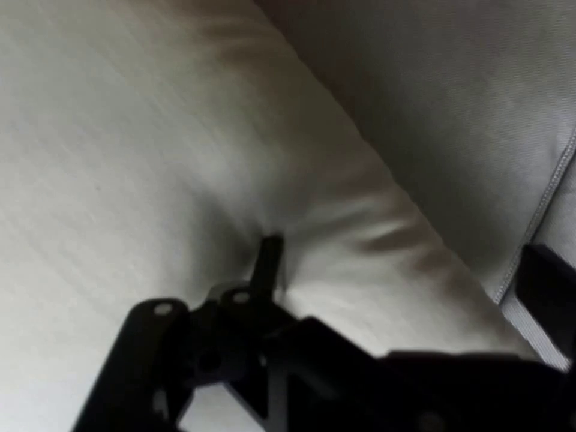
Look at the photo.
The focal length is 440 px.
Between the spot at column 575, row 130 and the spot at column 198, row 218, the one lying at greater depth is the spot at column 575, row 130.
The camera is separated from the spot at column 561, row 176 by 23.3 centimetres.
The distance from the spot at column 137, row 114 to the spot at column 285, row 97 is 5.0 centimetres.
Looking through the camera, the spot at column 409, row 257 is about 15.9 centimetres away.
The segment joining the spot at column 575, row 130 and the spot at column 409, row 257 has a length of 14.6 centimetres.
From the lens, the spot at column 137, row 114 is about 14.8 centimetres away.
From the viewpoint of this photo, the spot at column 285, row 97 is 15.6 centimetres away.
